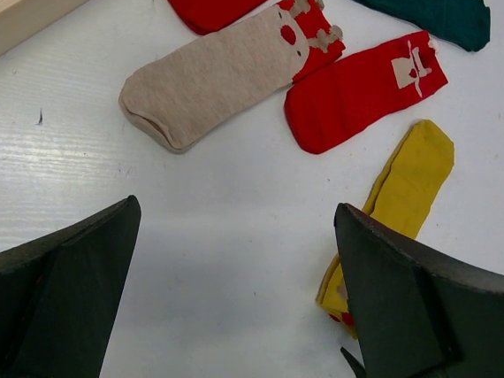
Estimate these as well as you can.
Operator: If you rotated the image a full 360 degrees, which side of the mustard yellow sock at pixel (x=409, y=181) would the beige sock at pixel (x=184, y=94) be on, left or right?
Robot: Left
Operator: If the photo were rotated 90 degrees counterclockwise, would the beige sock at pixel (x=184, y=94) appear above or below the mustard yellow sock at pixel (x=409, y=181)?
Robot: Below
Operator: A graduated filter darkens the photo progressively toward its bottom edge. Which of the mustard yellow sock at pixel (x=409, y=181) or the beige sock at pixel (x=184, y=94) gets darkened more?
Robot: The mustard yellow sock
